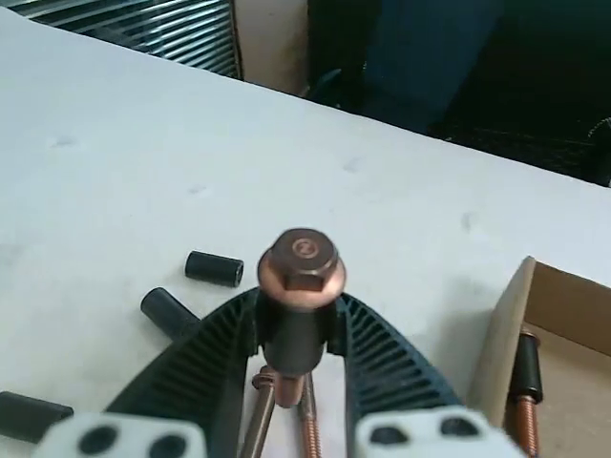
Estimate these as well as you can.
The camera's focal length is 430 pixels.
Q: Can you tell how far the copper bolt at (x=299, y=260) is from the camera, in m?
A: 0.110 metres.
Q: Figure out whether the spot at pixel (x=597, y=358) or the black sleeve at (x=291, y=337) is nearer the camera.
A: The black sleeve at (x=291, y=337), I think.
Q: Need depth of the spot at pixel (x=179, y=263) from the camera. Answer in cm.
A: About 29.5 centimetres.
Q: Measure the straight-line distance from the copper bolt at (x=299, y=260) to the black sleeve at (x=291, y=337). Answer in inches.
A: Best guess: 0.9 inches.
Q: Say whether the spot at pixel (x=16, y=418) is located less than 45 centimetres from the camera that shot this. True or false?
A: True.
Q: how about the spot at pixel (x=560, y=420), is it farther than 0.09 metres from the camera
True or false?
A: True.
